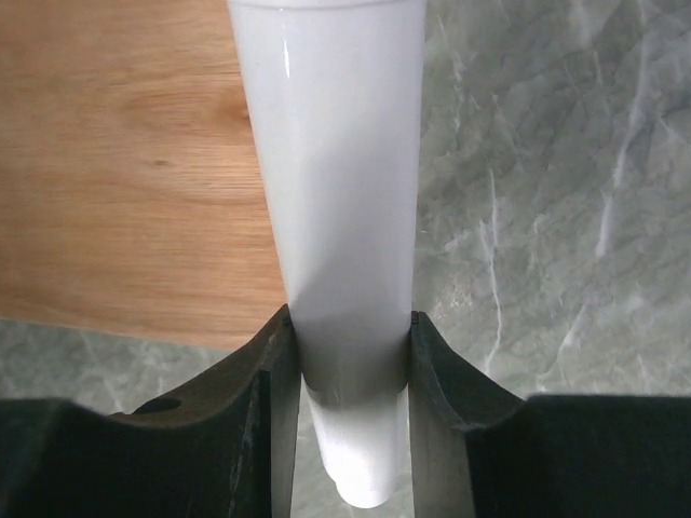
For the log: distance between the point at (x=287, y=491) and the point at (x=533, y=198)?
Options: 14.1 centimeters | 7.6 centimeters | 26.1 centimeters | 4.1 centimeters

14.1 centimeters

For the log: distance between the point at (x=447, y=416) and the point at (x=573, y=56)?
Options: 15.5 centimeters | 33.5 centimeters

15.5 centimeters

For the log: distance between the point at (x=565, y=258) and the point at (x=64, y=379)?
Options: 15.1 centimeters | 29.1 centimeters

29.1 centimeters

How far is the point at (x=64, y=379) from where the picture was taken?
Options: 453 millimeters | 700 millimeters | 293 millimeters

293 millimeters

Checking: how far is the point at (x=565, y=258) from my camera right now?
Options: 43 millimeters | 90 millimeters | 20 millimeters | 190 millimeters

190 millimeters

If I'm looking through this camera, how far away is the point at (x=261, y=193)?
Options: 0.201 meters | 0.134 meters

0.201 meters

